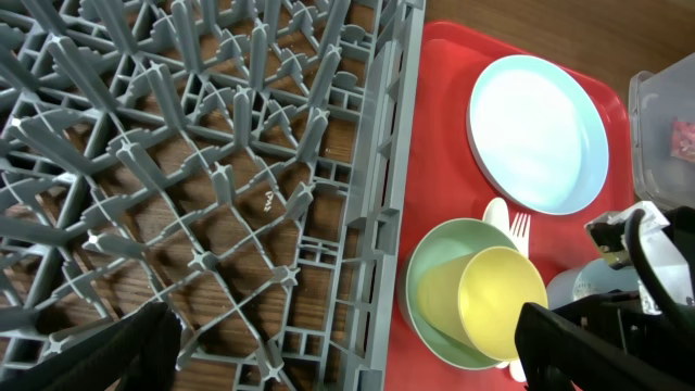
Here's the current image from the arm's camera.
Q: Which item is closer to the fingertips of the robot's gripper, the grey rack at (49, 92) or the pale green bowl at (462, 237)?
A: pale green bowl
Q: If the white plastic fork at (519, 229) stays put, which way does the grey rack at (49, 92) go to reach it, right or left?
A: right
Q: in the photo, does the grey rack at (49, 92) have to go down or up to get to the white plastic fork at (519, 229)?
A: down
